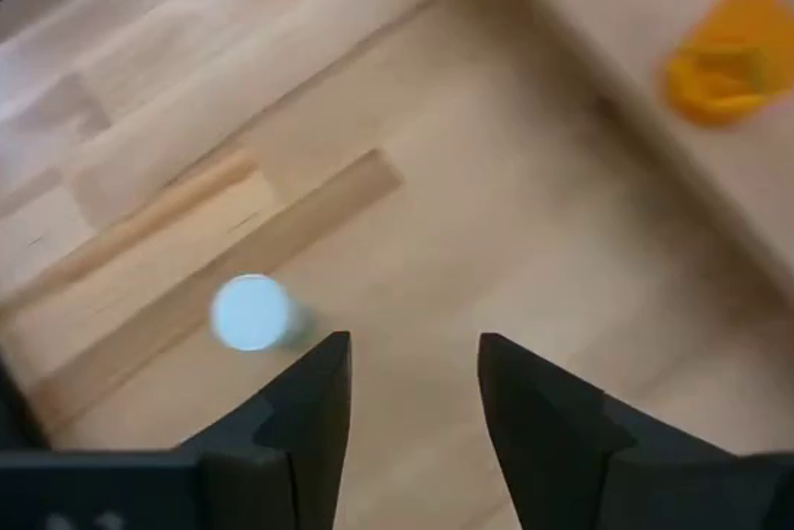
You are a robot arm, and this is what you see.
<question>To set a cup down as far from the white cap @ (253, 311) as possible, which side of the image should it go on, right or left?</question>
<answer>Right.</answer>
<question>To decrease the gap between the white cap @ (253, 311) and the orange bottle @ (762, 43) by moving only the white cap @ (253, 311), do I sweep it left or right in the image?</question>
<answer>Right.</answer>
<question>When handing tools across in bottom-to-top image order, which of the white cap @ (253, 311) or the orange bottle @ (762, 43) passes over first?</question>
<answer>The white cap.</answer>
